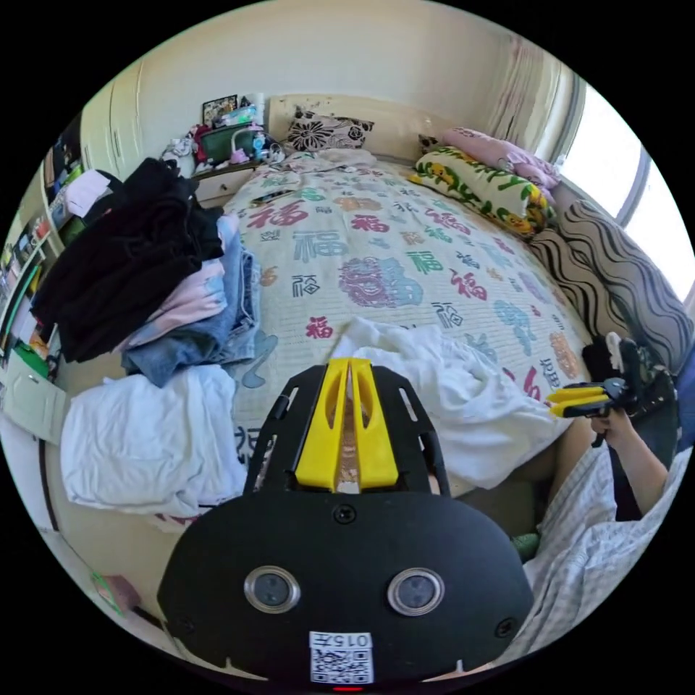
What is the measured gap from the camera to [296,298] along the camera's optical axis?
37.5cm

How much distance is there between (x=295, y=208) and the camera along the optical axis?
1.911 ft

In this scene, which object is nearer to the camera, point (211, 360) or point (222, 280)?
point (222, 280)

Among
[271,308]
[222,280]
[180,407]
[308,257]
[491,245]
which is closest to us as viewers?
[180,407]

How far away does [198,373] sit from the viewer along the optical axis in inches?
8.91

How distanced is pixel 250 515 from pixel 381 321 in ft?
1.170

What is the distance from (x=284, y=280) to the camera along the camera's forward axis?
39.6 centimetres

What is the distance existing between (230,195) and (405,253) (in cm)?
141.6

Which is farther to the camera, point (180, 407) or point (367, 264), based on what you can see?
point (367, 264)

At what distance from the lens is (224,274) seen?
237 millimetres

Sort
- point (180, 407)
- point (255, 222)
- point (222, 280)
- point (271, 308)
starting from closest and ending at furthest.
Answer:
1. point (180, 407)
2. point (222, 280)
3. point (271, 308)
4. point (255, 222)

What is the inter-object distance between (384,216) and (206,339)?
67.3cm

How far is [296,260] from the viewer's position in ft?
1.417

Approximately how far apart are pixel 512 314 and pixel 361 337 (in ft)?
1.435

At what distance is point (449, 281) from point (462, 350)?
0.214 m

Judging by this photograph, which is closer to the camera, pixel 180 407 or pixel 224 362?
pixel 180 407

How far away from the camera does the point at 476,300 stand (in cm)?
43.9

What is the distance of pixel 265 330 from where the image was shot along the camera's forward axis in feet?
1.113

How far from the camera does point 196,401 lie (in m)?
0.201

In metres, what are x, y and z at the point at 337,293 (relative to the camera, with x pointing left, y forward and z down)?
(0.023, 0.391, -0.121)

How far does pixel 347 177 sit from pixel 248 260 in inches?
38.11

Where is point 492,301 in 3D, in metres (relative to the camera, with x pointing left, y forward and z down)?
(-0.380, 0.449, -0.141)

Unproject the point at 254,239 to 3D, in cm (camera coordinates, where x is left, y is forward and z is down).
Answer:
(26.3, 47.6, -32.0)
